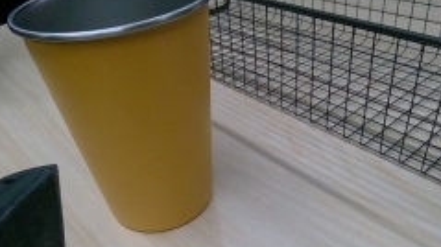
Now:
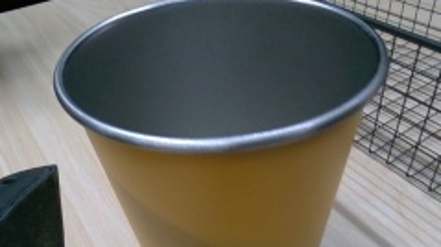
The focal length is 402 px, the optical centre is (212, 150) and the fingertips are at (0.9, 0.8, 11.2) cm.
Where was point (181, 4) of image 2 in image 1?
out of view
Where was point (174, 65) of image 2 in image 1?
[97, 28]
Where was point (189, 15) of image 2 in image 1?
out of view
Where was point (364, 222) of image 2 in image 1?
[262, 147]
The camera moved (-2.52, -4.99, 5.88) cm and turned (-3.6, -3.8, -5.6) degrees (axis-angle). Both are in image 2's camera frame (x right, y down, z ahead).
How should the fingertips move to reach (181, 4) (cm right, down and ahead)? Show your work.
Same point in image 1: out of view, so can't triangulate
Depth by eye: about 13.8 cm
Right of the camera = (x - centre x) * depth / focal length = (181 - 212) * 13.8 / 402 = -1.1 cm
Down from the camera = (y - centre y) * depth / focal length = (4 - 150) * 13.8 / 402 = -5.0 cm
From the fingertips = (right, down, depth) - fingertips = (-1.1, -5.0, 13.8) - (0.9, 0.8, 11.2) = (-2.0, -5.8, 2.6) cm
Between the fingers? no
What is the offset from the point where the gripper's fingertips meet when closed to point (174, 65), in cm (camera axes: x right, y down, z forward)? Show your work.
Same point in image 1: (97, 28)
Lens distortion: small
Without the rotation = (97, 28) rotated by (3.6, 3.8, 5.6) degrees = (137, -7)
Shift in y = -7 - 65 = -72 px
Pixels from centre = -7 - 150 = -157 px
Depth = (focal length * move down - pixels from centre * move ahead) / shift = (402 * (-4.99) - (-157) * 5.88) / (-72) = (-2005.98 - (-923.16)) / (-72) = -1082.82 / (-72) = 15.0 cm
Right of the camera = (x - centre x) * depth / focal length = (174 - 212) * 15.0 / 402 = -1.4 cm
Down from the camera = (y - centre y) * depth / focal length = (65 - 150) * 15.0 / 402 = -3.2 cm
From the fingertips = (right, down, depth) - fingertips = (-1.4, -3.2, 15.0) - (0.9, 0.8, 11.2) = (-2.3, -4.0, 3.8) cm
Between the fingers? no
